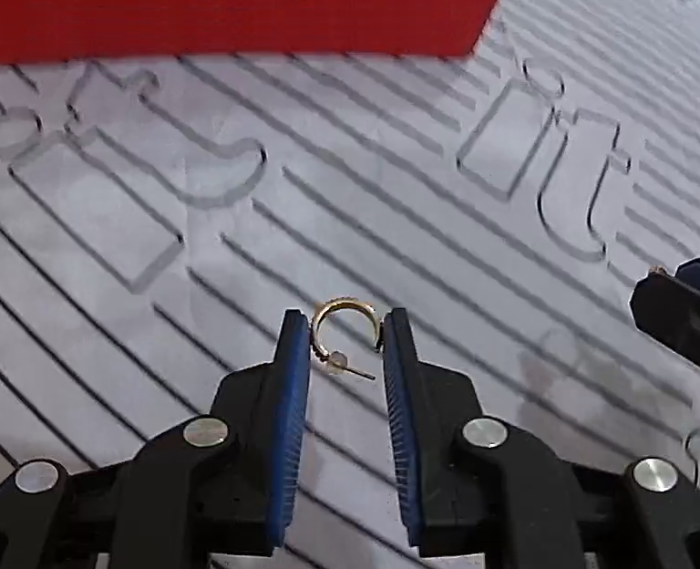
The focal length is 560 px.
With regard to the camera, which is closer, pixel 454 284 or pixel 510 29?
pixel 454 284

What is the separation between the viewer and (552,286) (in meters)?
0.22

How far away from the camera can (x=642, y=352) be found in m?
0.22

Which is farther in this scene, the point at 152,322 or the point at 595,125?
the point at 595,125

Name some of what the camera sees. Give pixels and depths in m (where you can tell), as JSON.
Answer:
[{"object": "striped grey sheet", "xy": [71, 281], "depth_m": 0.181}, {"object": "small gold hoop earring", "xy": [342, 333]}, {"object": "red tray", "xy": [235, 21], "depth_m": 0.218}]

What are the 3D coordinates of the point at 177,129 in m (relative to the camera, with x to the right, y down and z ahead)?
(-0.071, -0.062, 0.216)

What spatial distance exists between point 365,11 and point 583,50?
0.16 meters

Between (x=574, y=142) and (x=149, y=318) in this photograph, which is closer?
(x=149, y=318)

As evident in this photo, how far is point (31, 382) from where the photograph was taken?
0.540 ft

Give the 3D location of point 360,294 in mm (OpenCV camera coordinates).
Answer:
(4, 4, 204)

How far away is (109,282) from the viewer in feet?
0.61

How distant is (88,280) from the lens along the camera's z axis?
0.18 meters

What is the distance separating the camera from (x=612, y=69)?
29.7 centimetres

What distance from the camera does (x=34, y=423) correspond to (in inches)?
6.30

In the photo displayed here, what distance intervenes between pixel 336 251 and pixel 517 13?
0.20 m

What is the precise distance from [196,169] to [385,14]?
0.11 meters

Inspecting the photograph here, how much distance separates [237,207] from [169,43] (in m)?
0.09

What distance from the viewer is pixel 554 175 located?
9.80 inches
